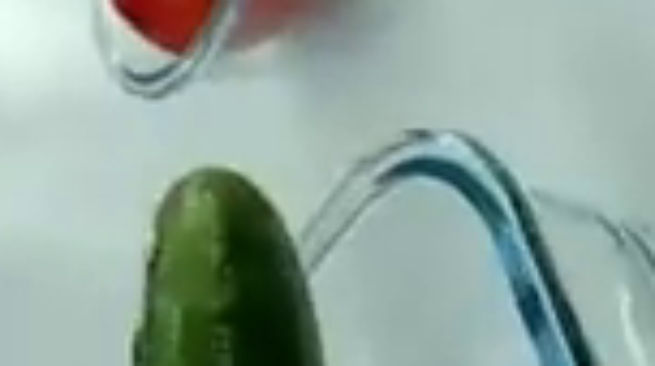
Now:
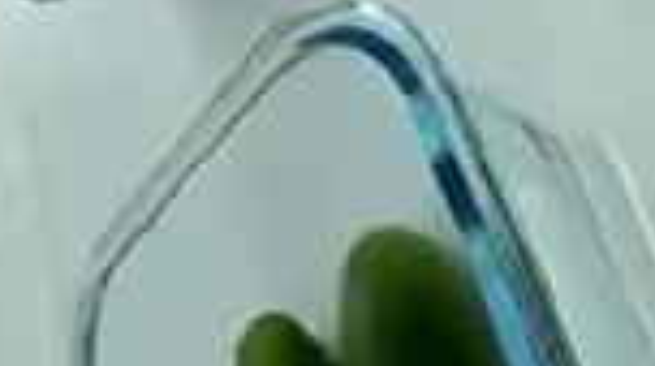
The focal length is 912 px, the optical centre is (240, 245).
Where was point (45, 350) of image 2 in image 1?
out of view
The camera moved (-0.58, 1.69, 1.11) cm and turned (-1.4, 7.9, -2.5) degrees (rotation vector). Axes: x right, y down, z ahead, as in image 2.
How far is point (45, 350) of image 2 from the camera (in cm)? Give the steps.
In image 1: out of view, so can't triangulate
Estimated depth ≈ 41.3 cm
